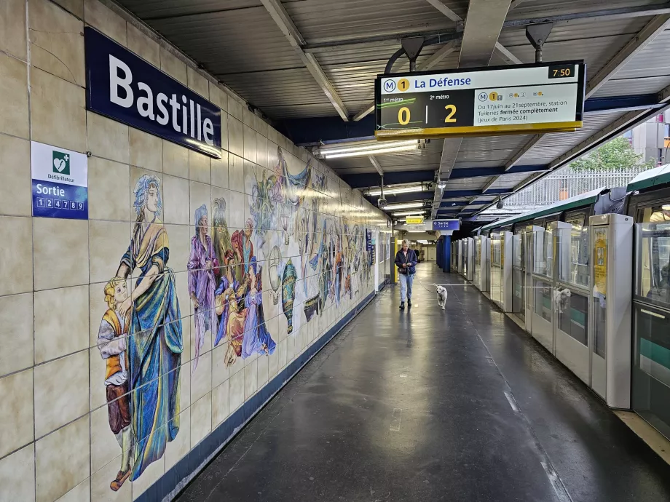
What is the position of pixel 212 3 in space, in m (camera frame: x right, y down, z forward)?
(-0.79, -1.60, 2.65)

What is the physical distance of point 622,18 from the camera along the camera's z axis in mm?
2979

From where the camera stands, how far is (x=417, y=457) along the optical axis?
3.37 m

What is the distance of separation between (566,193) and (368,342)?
1484 centimetres

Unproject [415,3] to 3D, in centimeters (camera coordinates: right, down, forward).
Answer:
(54, -168, 277)

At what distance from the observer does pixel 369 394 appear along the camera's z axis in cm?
475

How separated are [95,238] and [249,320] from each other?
6.83ft

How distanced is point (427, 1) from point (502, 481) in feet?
11.3

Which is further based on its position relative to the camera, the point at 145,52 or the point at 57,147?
the point at 145,52

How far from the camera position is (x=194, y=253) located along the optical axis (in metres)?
3.19

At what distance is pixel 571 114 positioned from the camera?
121 inches

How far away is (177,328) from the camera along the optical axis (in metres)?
2.98

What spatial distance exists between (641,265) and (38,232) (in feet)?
16.8

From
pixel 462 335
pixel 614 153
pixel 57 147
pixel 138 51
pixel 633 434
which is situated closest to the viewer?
pixel 57 147

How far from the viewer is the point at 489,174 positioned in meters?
8.61

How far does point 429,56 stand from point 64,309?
3.35m

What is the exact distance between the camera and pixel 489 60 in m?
3.30

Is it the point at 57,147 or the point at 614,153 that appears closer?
the point at 57,147

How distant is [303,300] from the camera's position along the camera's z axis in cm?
582

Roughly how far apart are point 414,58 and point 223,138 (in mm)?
1744

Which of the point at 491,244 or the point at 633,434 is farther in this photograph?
the point at 491,244

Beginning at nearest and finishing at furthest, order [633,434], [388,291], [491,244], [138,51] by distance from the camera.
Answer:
[138,51] < [633,434] < [491,244] < [388,291]

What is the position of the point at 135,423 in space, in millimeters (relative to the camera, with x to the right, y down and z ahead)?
(-1240, 1072, 2549)
